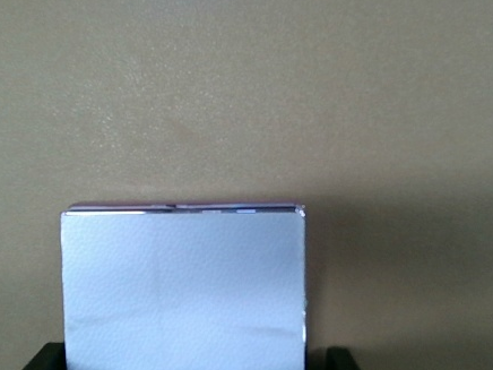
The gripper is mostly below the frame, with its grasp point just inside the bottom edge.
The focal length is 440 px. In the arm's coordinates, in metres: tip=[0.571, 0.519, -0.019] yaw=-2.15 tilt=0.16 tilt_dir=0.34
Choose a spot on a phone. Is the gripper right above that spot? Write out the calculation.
Phone: pixel (182, 319)
Spot straight below the gripper: (202, 356)
Offset right in the image ≈ 0.001 m
Offset up in the image ≈ 0.024 m
Image right, in the arm's axes = (cos(yaw), sin(yaw)) = (cos(-2.15), sin(-2.15)) = (-0.547, -0.837)
Image up, in the arm's axes = (-sin(yaw), cos(yaw)) = (0.837, -0.547)
Move = offset right · image right + offset up · image up = 0.001 · (-0.547, -0.837) + 0.024 · (0.837, -0.547) = (0.020, -0.014) m
Goal = tip + move = (0.571, 0.519) + (0.020, -0.014) = (0.591, 0.505) m
Length of the move = √(0.020² + (-0.014)²) = 0.024 m
Lined up (within 0.02 m)? 0.024 ≥ 0.02, so no
